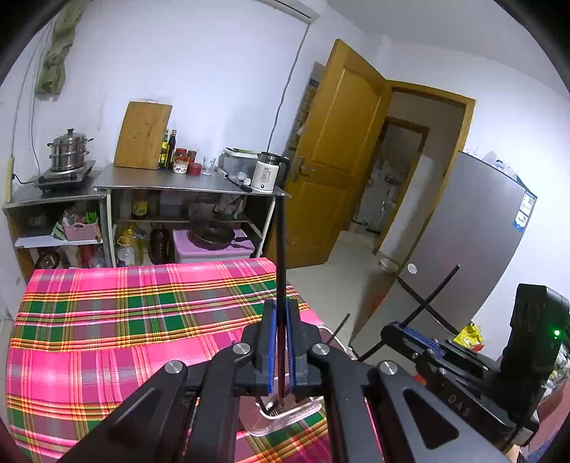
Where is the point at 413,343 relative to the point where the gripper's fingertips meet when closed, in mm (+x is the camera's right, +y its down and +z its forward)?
(105, 42, 11)

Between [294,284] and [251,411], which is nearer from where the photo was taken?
[251,411]

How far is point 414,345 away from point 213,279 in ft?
1.659

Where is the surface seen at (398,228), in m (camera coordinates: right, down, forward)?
(1.615, -0.294, 2.735)

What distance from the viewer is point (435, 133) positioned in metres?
2.011

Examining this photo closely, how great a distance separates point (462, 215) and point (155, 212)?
179.9 centimetres

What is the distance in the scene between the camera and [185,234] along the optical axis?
4.560 feet

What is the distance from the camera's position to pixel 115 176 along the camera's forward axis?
0.906m

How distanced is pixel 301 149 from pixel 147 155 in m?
1.031

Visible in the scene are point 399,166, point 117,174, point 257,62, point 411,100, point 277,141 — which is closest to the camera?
point 117,174

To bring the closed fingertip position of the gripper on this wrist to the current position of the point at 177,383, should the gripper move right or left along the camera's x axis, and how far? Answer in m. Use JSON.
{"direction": "left", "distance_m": 0.035}

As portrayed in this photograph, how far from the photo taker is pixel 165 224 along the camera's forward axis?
1.408m

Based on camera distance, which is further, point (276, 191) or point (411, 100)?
point (411, 100)

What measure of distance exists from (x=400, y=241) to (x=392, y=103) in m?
2.104

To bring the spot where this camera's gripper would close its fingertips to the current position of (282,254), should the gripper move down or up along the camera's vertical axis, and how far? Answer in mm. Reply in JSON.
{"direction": "up", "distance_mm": 32}

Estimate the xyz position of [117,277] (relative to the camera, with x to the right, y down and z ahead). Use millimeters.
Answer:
(-409, 70, 427)

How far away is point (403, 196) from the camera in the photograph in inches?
102.57

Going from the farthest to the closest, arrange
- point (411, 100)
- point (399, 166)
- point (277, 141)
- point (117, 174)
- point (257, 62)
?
point (399, 166)
point (411, 100)
point (277, 141)
point (257, 62)
point (117, 174)

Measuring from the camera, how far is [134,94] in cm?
88.2

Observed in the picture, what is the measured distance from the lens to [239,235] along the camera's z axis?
1566 mm

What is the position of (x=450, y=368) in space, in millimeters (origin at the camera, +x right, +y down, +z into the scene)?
(116, 82, 100)

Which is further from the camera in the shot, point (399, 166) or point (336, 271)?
point (399, 166)

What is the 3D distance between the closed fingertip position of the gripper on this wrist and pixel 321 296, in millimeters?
1740

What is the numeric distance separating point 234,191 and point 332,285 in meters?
1.292

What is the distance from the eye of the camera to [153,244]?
55.92 inches

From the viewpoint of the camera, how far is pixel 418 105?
6.891 ft

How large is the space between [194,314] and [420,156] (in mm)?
3052
